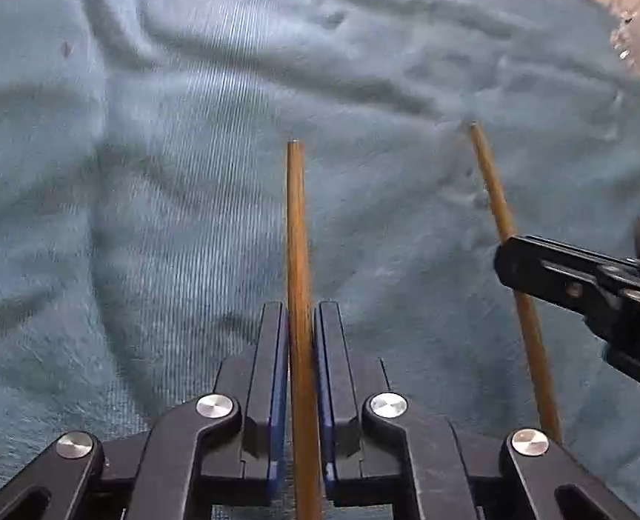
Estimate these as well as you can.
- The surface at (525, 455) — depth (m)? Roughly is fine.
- 0.07 metres
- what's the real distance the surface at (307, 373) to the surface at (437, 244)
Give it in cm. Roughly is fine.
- 9 centimetres
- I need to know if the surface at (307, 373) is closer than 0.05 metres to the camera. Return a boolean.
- False
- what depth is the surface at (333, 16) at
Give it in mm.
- 222 millimetres
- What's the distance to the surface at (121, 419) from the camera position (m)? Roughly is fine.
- 0.12 metres
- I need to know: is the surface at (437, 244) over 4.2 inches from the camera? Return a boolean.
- True
